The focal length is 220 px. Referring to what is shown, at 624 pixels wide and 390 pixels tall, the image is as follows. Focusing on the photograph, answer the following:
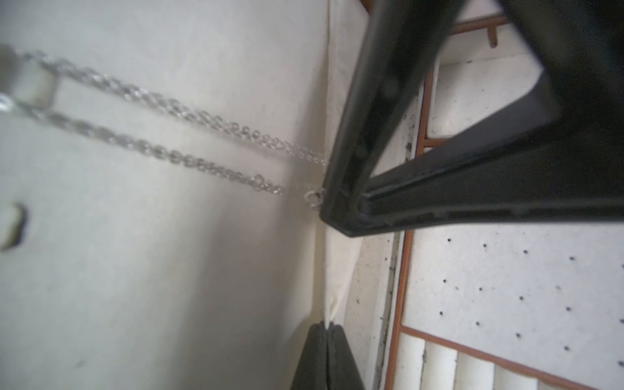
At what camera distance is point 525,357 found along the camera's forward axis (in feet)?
0.292

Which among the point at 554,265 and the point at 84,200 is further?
the point at 554,265

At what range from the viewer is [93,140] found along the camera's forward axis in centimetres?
4.5

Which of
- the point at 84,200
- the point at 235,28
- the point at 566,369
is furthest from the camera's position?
the point at 566,369

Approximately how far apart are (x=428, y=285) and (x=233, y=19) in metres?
0.123

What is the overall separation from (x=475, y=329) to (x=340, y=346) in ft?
0.216

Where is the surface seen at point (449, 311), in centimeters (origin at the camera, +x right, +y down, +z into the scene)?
(6.1, 4.7, 10.1)

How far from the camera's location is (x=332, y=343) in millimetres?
79

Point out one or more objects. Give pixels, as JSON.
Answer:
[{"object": "hook", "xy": [34, 84]}, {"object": "thin silvery jewelry chain", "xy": [175, 157]}]

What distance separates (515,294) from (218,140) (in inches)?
5.15

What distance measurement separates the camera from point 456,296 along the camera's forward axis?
102 mm

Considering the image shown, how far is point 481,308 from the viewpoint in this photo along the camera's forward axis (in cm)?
9.8

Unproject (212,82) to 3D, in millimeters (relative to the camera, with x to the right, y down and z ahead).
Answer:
(-29, -31, 60)

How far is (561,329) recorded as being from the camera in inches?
3.40

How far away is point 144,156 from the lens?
0.050m

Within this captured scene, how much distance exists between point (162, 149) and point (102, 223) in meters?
0.019

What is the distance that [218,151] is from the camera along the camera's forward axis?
0.066 metres

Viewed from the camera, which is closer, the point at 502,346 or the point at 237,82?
the point at 237,82
